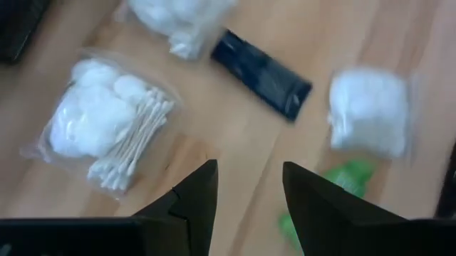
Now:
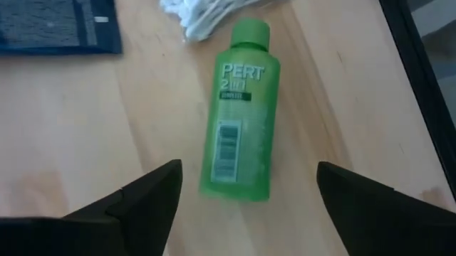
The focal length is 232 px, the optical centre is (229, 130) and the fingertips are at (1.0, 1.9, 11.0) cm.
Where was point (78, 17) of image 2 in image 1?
[288, 92]
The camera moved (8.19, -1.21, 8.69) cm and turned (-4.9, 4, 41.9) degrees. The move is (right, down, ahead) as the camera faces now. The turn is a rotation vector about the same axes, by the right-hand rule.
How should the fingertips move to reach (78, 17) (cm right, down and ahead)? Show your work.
Same point in image 1: (288, 92)
Lens distortion: small
Corrected for the turn = (288, 92) rotated by (4.9, -4, -41.9) degrees = (226, 49)
Shift in x = 226 - 78 = 148 px
Pixels from centre = 226 - 229 = -3 px
Depth = (focal length * move right - pixels from centre * move ahead) / shift = (232 * 8.19 - (-3) * 8.69) / 148 = (1900.08 - (-26.07)) / 148 = 1926.15 / 148 = 13.0 cm
Right of the camera ~ -8.6 cm
Down from the camera ~ -6.5 cm
Offset = (right, down, depth) - fingertips = (-8.6, -6.5, 13.0) - (1.0, 1.9, 11.0) = (-9.6, -8.4, 2.0) cm
Between the fingers? no
